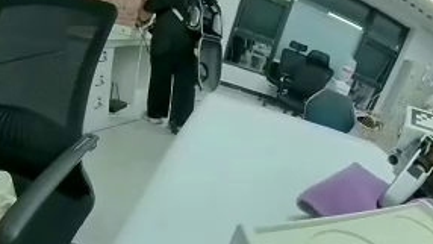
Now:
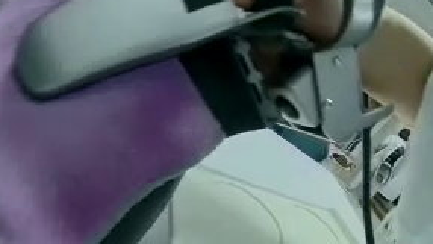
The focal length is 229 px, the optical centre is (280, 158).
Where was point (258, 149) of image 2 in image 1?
[298, 146]
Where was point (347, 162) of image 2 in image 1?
[373, 122]
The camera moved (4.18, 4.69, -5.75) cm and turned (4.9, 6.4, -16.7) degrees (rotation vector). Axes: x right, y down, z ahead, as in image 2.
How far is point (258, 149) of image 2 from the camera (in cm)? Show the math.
Same point in image 1: (298, 146)
Lens distortion: small
Corrected for the turn = (298, 146) rotated by (-4.9, -6.4, 16.7) degrees = (273, 167)
Parallax in y = 167 − 149 = 18 px
Pixels from centre = 167 − 158 = 9 px
Depth = (focal length × move down − pixels from centre × move ahead) / parallax = (229 × 4.69 − 9 × (-5.75)) / 18 = (1074.01 − (-51.75)) / 18 = 1125.76 / 18 = 62.5 cm
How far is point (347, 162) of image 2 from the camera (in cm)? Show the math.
Same point in image 1: (373, 122)
Lens distortion: too large to triangulate
Estimated depth ≈ 367.5 cm
